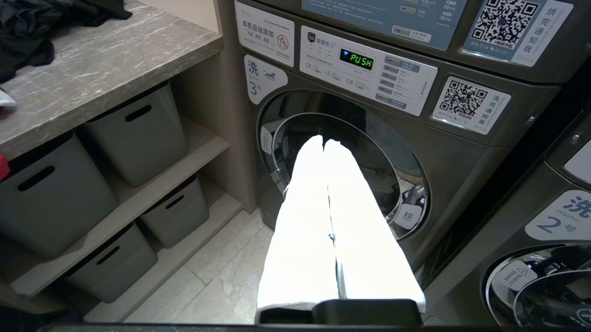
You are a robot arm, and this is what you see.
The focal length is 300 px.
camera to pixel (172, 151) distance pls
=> 101.2 centimeters
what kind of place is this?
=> A laundry room
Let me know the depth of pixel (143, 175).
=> 96.3 centimeters
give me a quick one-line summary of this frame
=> A white two-fingered gripper is in front of a dark front-loading washing machine, with a stone-look counter and grey bins on shelves to the left and part of another washer to the right.
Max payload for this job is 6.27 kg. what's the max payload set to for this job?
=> It's set to 6.27 kg.
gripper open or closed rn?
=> It looks closed, with the fingertips together.
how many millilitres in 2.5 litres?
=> There are 2500 millilitres in 2.5 litres.
